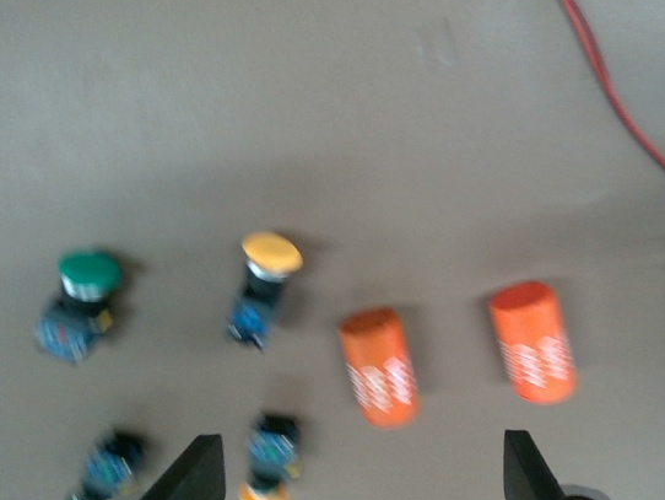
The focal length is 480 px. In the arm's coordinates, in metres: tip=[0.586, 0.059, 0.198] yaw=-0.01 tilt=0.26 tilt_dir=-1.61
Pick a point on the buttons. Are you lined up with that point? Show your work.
Buttons: pixel (259, 285)
Going straight down, the gripper lands at: (383, 250)
Error right in the image: about -0.087 m
Error up in the image: about -0.013 m
Image right, in the arm's axes = (cos(yaw), sin(yaw)) = (cos(-0.01), sin(-0.01)) = (1.000, -0.010)
Image up, in the arm's axes = (-sin(yaw), cos(yaw)) = (0.010, 1.000)
Move = error right * image right + error up * image up = -0.087 * (1.000, -0.010) + (-0.013) * (0.010, 1.000) = (-0.087, -0.012) m
Target = tip + move = (0.586, 0.059) + (-0.087, -0.012) = (0.499, 0.047) m
Distance to move = sqrt((-0.087)^2 + (-0.012)^2) = 0.088 m
Lined up (within 0.02 m)? 0.088 >= 0.02, so no
